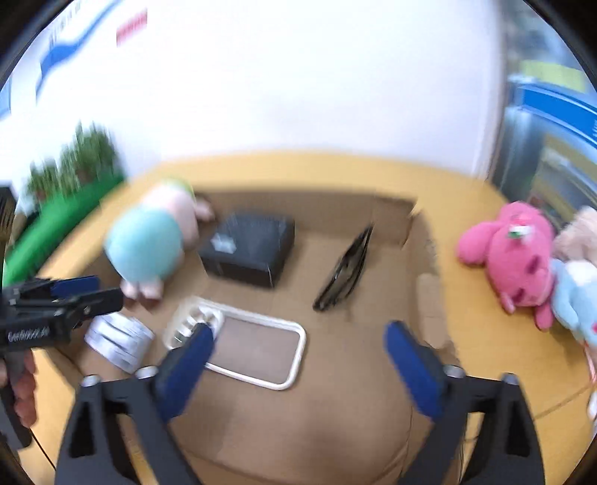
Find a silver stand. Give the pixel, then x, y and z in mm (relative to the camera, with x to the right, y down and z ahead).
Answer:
(119, 341), at (-209, 98, 194)

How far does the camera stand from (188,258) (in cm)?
32.9

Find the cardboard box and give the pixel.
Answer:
(336, 403)

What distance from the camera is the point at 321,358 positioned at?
0.21 meters

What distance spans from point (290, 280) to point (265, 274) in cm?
4.1

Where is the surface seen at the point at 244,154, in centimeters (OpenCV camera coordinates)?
(-19.7, -37.9, 75.9)

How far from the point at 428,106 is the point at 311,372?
2.638 feet

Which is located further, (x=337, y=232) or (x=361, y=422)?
(x=337, y=232)

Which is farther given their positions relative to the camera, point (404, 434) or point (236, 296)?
point (236, 296)

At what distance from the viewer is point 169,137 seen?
2.492ft

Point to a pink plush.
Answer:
(515,254)

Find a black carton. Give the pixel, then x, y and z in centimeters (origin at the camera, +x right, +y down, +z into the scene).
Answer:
[250,248], at (-5.9, -1.2, 27.8)

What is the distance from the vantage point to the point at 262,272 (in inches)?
10.40

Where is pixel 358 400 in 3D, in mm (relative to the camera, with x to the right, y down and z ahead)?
(55, 132, 178)

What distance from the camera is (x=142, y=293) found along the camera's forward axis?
0.873ft

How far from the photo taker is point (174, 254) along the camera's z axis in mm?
279

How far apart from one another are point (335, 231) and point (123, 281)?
356 millimetres

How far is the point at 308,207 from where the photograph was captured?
1.111 feet

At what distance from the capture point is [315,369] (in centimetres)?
20.5

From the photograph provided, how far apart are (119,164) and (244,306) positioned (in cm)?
121.4

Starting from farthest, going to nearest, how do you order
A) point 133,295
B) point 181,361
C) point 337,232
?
1. point 337,232
2. point 133,295
3. point 181,361
